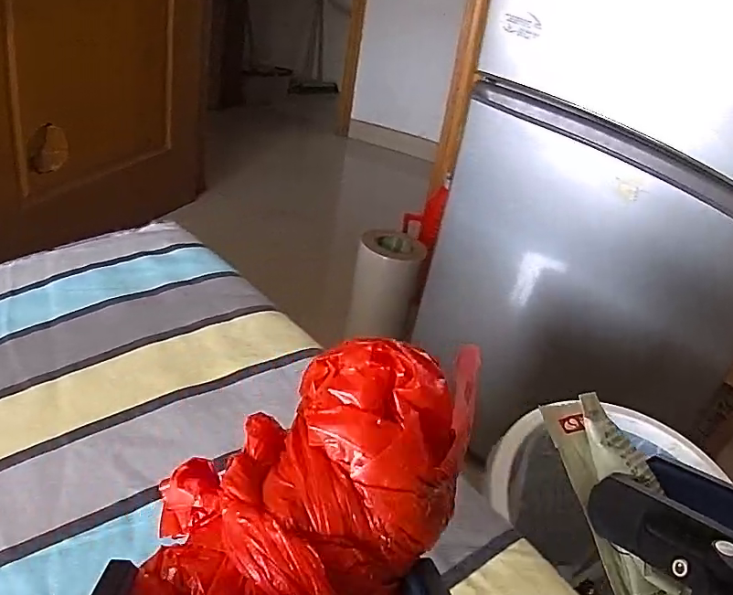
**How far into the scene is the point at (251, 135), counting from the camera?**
About 248.2 cm.

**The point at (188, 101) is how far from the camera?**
About 153.4 cm.

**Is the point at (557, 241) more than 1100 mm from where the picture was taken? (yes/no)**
No.

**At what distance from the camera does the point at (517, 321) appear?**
About 82.5 cm.

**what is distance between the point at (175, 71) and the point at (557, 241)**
About 117.4 cm.

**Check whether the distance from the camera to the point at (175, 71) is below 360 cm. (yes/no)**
Yes.

